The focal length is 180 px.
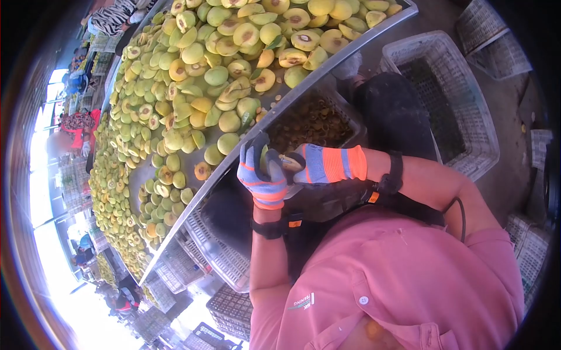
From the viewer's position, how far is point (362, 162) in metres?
0.255

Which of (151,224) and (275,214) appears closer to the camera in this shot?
(275,214)

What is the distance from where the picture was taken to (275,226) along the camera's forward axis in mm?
341

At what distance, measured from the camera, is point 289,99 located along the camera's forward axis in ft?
1.077

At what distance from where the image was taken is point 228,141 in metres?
0.414

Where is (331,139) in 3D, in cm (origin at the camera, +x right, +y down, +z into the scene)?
(19.4, -18.8, 70.8)

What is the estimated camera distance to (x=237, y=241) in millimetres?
395

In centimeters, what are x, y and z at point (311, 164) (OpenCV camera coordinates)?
(4.3, -3.4, 28.5)

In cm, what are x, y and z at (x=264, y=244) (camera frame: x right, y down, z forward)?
(-4.0, 11.9, 34.5)

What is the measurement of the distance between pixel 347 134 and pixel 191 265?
1.350 m

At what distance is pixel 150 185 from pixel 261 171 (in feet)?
1.943

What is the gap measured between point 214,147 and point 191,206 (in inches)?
7.58

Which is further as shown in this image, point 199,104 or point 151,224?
point 151,224

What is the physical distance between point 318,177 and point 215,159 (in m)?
0.292

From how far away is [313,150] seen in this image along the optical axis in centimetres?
29.0

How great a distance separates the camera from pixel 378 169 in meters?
0.248

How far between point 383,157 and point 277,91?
29.1cm

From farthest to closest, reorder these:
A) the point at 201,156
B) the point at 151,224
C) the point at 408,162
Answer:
1. the point at 151,224
2. the point at 201,156
3. the point at 408,162

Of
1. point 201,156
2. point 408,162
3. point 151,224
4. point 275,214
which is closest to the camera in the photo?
point 408,162

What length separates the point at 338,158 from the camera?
0.890 feet

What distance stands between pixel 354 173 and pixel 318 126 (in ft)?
1.551

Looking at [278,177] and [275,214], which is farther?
[275,214]

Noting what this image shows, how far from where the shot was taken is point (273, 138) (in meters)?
0.785
